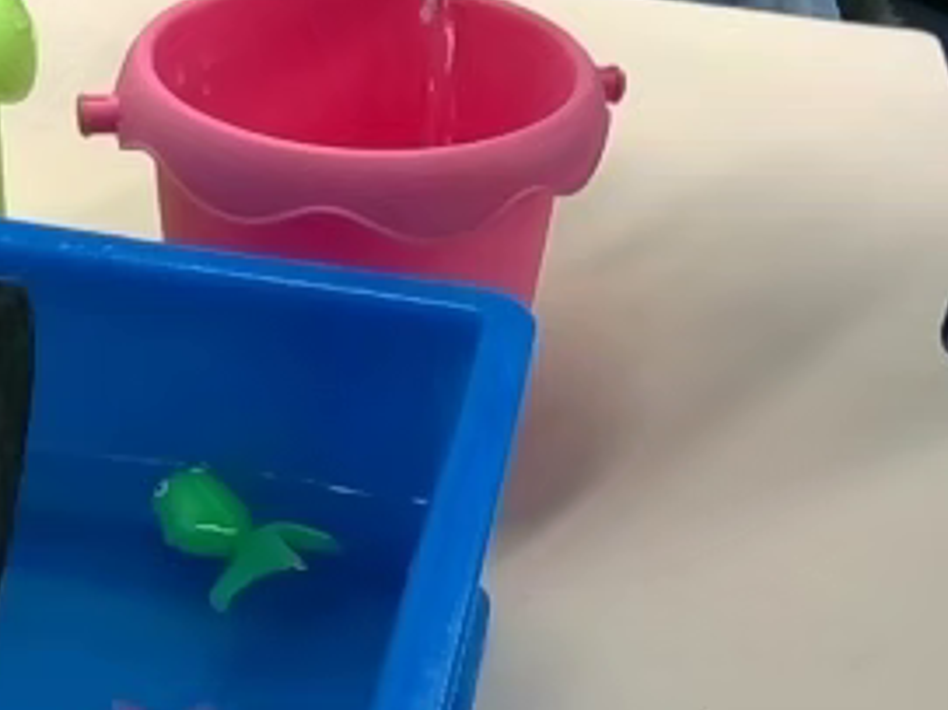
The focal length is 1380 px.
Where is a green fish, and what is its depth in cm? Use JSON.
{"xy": [197, 512], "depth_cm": 28.6}
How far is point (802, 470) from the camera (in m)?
0.36
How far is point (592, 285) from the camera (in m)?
0.42
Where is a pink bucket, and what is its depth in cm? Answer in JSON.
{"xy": [274, 92], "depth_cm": 37.1}
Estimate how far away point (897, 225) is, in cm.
47.2
